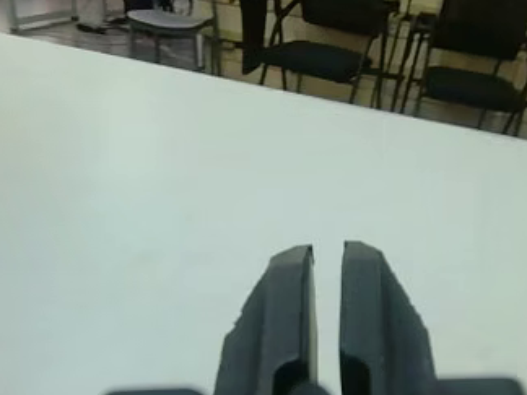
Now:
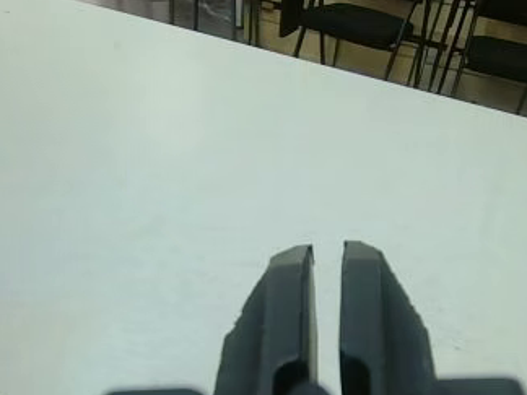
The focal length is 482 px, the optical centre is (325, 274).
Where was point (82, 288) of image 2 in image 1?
[77, 323]
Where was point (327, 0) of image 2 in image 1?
[287, 38]
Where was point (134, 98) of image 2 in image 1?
[111, 132]
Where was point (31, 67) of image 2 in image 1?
[2, 107]
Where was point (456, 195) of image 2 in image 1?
[442, 210]
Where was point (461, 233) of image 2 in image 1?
[453, 246]
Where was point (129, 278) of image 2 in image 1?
[126, 310]
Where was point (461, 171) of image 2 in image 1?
[443, 187]
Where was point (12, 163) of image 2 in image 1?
out of view
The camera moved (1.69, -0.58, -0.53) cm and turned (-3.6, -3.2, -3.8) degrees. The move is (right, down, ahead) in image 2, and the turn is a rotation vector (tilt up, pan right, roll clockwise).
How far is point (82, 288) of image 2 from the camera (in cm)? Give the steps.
Same point in image 1: (77, 323)
Lens distortion: small
Without the rotation = (77, 323) rotated by (3.6, 3.2, 3.8) degrees = (109, 277)
Disparity in x = 109 - 82 = 27 px
Pixels from centre = 109 - 325 = -216 px
Depth = (focal length * move right - pixels from centre * move ahead) / disparity = (482 * 1.69 - (-216) * (-0.53)) / 27 = (814.58 - 114.48) / 27 = 700.1 / 27 = 25.9 cm
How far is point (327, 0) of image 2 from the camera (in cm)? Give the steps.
Same point in image 1: (287, 38)
Lens distortion: small
Without the rotation = (287, 38) rotated by (3.6, 3.2, 3.8) degrees = (330, -1)
Disparity in x = 330 - 327 = 3 px, too small to triangulate
Estimated depth ~ 277.6 cm
